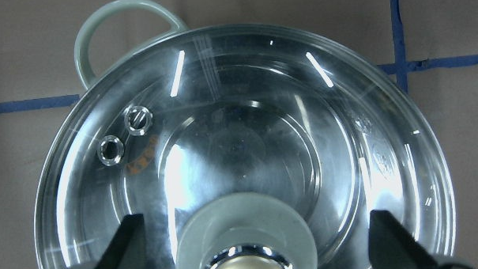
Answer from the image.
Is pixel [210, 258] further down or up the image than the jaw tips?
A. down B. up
A
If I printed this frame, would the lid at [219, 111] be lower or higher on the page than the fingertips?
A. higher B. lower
A
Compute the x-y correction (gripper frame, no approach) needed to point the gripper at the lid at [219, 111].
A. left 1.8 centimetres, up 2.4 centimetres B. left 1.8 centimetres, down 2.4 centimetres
A
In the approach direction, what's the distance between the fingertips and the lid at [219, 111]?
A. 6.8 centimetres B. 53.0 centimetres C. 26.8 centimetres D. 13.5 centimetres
D
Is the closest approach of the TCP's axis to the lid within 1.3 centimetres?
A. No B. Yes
A
